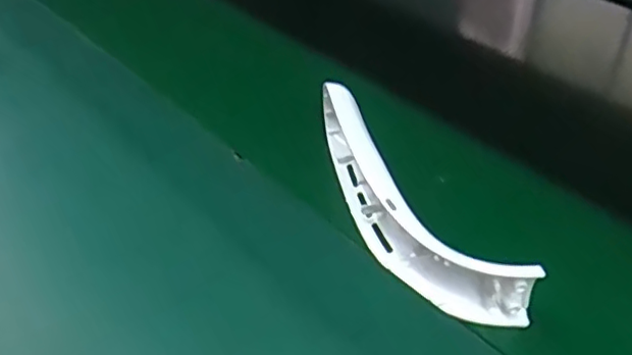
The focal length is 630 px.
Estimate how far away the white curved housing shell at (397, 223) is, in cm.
37.2
